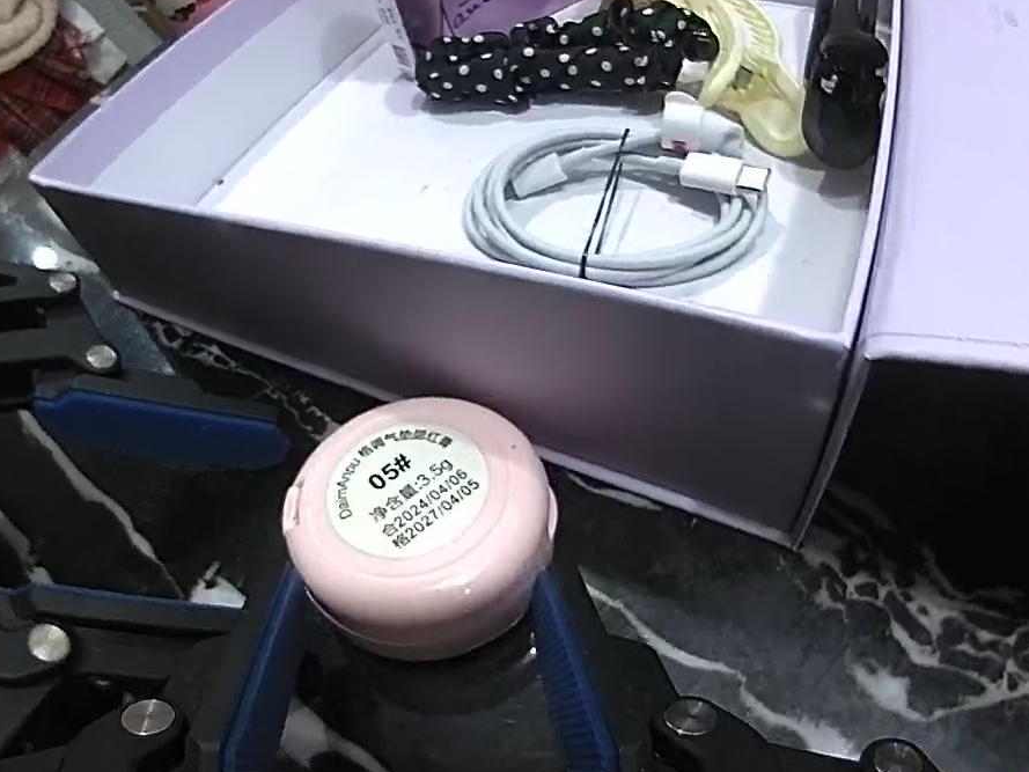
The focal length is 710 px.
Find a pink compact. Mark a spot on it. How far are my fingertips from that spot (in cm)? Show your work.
Where the fingertips would meet: pixel (427, 587), depth ≈ 12.9 cm
Pink compact: pixel (418, 522), depth ≈ 11.8 cm
Forward = object depth - fingertip depth = 11.8 - 12.9 = -1.1 cm
Right of the fingertips ≈ -0.2 cm
Down from the fingertips ≈ -1.5 cm
Distance = √(forward² + right² + down²) = √((-1.1)² + (-0.2)² + (-1.5)²) = 1.9 cm
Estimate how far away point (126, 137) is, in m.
0.210
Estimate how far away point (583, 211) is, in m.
0.177
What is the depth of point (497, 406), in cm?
13.9
